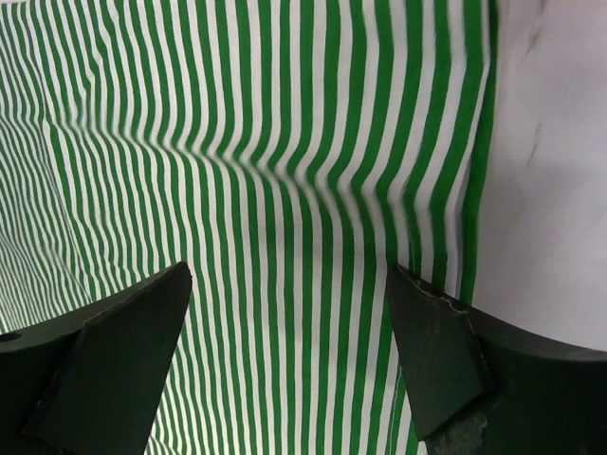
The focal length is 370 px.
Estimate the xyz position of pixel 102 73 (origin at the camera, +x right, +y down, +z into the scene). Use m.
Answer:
(-0.101, -0.080, 0.185)

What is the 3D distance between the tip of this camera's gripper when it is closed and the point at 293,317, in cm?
3.4

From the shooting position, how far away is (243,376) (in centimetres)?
20.7

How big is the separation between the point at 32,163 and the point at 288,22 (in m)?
0.211

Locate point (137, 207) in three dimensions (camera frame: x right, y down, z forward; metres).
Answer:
(-0.091, -0.014, 0.203)

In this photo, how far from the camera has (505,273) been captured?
0.418 feet

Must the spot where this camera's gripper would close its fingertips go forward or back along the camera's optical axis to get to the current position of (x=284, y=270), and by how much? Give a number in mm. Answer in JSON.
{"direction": "forward", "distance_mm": 19}

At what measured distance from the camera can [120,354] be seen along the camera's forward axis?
94 millimetres

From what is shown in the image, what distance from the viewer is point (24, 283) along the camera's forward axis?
32.2cm

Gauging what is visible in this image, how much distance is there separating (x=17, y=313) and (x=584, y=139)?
1.465 feet

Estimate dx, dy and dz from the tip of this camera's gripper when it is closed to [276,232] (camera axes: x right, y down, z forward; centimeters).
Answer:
(-0.6, -1.7, 1.3)

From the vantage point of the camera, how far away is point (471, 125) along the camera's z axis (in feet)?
0.375

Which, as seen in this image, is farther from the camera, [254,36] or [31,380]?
[254,36]

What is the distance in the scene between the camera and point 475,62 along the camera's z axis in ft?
0.354

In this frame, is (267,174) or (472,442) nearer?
(472,442)

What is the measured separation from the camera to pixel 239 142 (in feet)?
0.512

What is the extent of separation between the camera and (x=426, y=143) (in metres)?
0.121

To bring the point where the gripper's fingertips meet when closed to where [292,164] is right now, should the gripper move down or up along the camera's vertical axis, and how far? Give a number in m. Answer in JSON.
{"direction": "up", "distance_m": 0.044}

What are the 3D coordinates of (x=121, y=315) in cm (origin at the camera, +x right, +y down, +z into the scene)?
(-4.6, 2.1, 9.4)

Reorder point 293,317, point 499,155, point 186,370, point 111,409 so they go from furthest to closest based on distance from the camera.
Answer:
1. point 186,370
2. point 293,317
3. point 499,155
4. point 111,409

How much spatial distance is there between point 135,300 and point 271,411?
134mm

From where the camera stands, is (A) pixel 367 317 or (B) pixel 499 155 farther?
(A) pixel 367 317

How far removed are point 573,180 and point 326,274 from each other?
92 mm

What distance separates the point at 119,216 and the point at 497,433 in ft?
0.689

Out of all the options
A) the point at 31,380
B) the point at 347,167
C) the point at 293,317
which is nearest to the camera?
the point at 31,380

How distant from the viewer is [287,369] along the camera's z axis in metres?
0.188

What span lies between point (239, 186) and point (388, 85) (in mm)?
75
